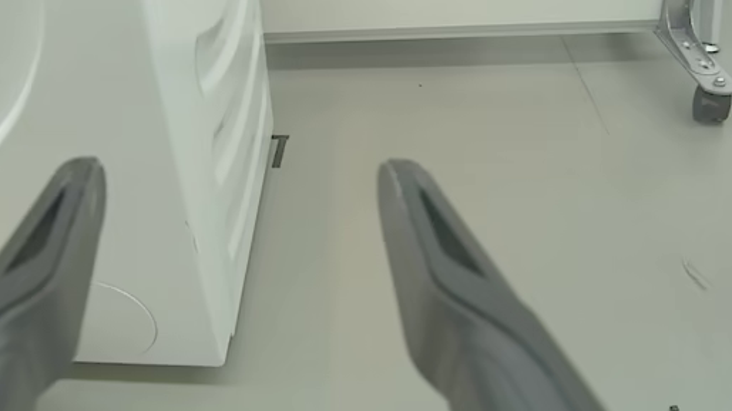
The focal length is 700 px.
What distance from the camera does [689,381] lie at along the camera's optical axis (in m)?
0.607

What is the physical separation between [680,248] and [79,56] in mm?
584

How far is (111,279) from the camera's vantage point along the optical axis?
53.2 cm

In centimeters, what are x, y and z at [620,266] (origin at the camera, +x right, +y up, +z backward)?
(23.0, -5.5, -72.1)

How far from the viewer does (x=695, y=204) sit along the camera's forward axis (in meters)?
0.796

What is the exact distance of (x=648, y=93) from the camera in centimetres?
98.5

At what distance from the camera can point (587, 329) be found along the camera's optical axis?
0.657m

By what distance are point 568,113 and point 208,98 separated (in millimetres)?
558

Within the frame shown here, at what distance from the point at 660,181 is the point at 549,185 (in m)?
0.111

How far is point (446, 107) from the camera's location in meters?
0.982

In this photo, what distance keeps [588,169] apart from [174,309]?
0.513 m

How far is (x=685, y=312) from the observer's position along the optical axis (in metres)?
0.671

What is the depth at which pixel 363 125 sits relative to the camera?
95.2 centimetres

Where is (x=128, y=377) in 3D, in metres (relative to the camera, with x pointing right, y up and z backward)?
(-0.213, -0.156, -0.609)

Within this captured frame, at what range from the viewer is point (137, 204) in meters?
0.493

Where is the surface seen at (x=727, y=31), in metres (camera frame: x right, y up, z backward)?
(0.505, 0.252, -1.112)
